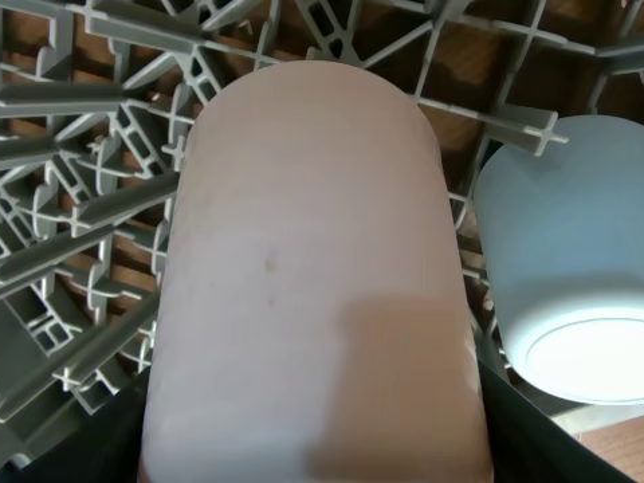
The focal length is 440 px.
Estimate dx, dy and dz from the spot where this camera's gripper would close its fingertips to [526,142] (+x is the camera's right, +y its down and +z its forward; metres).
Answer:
(0.067, -0.067, 0.047)

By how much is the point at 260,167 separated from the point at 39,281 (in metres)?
0.260

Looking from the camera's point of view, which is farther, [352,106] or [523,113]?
[523,113]

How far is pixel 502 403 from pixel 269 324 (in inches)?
2.00

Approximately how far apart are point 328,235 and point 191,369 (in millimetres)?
31

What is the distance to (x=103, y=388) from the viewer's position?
0.303 m

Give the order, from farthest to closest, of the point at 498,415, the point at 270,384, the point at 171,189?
the point at 171,189 → the point at 498,415 → the point at 270,384

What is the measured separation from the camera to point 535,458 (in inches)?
2.90

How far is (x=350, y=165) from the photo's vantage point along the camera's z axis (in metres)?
0.081

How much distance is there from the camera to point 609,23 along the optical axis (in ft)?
0.629

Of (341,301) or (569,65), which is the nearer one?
(341,301)

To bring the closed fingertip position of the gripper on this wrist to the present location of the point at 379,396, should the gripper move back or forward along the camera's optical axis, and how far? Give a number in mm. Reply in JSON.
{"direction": "back", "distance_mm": 31}

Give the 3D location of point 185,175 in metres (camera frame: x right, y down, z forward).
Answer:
(-0.030, -0.014, 0.094)

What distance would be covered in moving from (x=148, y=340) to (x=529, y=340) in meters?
0.222

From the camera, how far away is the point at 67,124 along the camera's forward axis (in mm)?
242

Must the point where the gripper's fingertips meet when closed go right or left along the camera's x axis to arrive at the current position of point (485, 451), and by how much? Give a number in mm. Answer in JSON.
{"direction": "right", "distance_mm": 29}

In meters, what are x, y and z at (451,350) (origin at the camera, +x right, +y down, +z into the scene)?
(0.022, 0.018, 0.074)

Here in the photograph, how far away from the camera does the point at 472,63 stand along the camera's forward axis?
204 mm

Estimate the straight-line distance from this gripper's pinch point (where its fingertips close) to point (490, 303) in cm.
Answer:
16.2

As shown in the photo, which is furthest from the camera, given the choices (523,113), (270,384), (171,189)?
(171,189)

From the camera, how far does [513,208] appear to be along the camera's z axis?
0.157 metres

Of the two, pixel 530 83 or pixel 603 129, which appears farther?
pixel 530 83

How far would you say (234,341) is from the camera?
2.64 inches

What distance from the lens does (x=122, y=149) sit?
23.9 cm

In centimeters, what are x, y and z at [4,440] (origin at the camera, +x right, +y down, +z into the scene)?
(-18.5, 11.6, 25.0)

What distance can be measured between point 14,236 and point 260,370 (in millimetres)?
278
